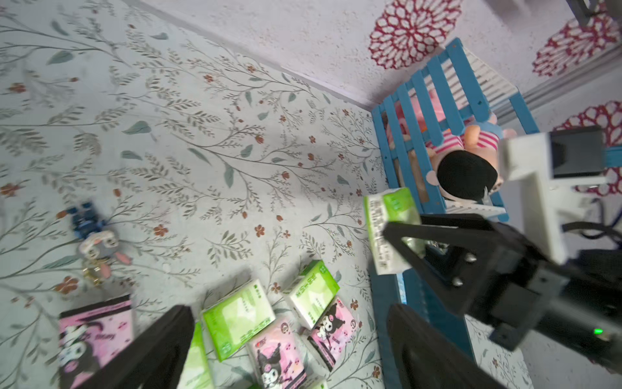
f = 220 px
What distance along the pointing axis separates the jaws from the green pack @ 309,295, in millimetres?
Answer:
150 millimetres.
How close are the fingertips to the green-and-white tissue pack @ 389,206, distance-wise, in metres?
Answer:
Around 0.148 metres to the green-and-white tissue pack @ 389,206.
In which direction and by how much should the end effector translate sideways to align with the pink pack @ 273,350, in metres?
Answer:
Estimate: 0.027 metres left.
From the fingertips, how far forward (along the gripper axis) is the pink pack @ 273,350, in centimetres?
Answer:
9.0 centimetres forward.
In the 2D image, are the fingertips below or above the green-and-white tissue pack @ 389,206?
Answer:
In the 2D image, the fingertips are below the green-and-white tissue pack @ 389,206.
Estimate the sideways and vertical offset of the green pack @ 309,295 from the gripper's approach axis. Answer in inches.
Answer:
To line the gripper up with the green pack @ 309,295 in its own frame, it should move 0.8 inches right and 6.7 inches down.
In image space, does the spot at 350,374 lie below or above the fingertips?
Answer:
The spot at 350,374 appears below the fingertips in the shot.
